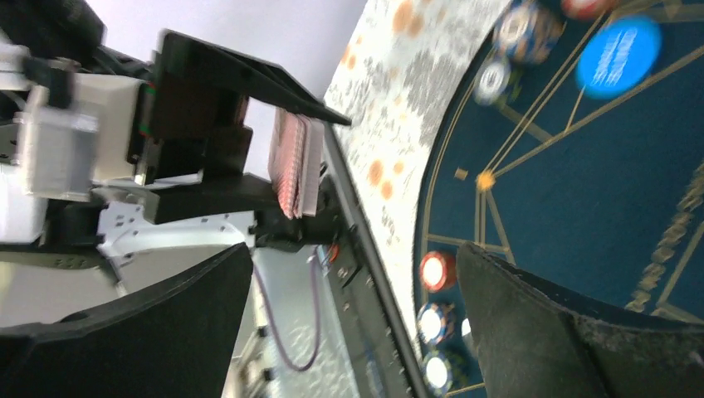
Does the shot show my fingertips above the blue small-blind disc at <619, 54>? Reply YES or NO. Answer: NO
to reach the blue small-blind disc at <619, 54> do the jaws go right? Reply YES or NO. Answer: YES
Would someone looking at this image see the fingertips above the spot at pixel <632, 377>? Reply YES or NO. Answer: YES
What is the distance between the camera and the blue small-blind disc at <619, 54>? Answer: about 0.248 m
